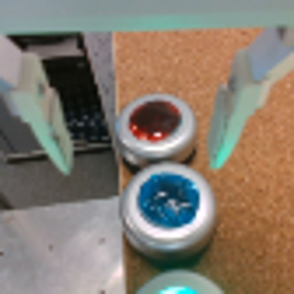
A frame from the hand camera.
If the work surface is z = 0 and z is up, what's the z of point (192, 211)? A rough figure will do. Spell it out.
Forty millimetres
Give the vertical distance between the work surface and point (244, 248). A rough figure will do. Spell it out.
Zero millimetres
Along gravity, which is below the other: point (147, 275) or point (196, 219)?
Point (147, 275)
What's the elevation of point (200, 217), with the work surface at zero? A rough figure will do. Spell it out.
Thirty-six millimetres
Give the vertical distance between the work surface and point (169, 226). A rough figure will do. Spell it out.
Thirty-nine millimetres
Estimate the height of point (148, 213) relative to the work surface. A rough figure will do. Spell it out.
Forty-two millimetres
